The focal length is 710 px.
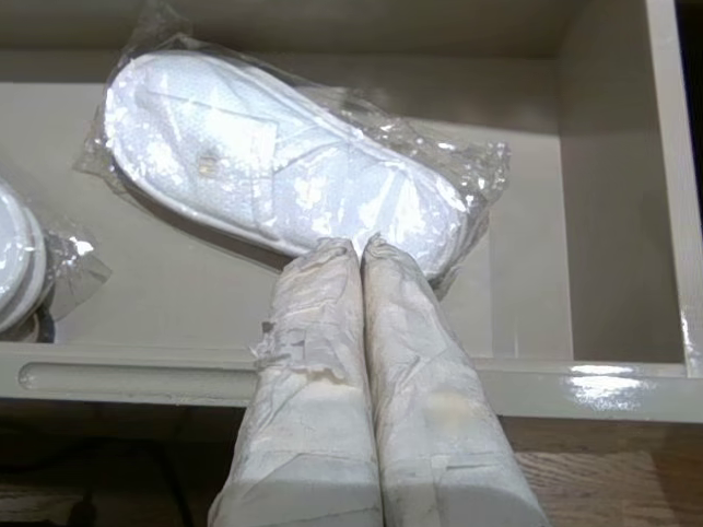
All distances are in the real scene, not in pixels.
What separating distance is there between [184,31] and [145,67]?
4.2cm

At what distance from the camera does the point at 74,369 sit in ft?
0.926

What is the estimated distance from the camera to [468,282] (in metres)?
0.517

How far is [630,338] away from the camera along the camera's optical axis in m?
0.423

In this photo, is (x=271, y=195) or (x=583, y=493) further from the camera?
(x=583, y=493)

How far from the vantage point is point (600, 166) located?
0.475 metres

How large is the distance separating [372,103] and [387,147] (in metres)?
0.055

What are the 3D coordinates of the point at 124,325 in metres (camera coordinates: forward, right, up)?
(0.493, -0.162, -0.045)

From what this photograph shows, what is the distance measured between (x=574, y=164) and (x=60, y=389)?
15.41 inches

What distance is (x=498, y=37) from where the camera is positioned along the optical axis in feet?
1.813

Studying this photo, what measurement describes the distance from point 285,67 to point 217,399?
1.156 ft

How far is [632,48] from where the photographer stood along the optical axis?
43.4cm

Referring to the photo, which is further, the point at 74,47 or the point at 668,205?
the point at 74,47

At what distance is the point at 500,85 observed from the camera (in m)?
0.569

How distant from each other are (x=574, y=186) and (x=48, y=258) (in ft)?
1.230

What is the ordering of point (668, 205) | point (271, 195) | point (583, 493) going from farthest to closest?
1. point (583, 493)
2. point (271, 195)
3. point (668, 205)

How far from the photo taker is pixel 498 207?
538mm

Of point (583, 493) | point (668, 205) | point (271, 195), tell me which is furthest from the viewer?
point (583, 493)

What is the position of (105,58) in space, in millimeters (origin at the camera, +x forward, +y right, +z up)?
(560, -196, 163)

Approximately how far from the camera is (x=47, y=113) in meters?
0.543

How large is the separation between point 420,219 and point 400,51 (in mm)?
167

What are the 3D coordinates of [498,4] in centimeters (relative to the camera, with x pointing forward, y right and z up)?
(51.5, 10.2, 18.0)
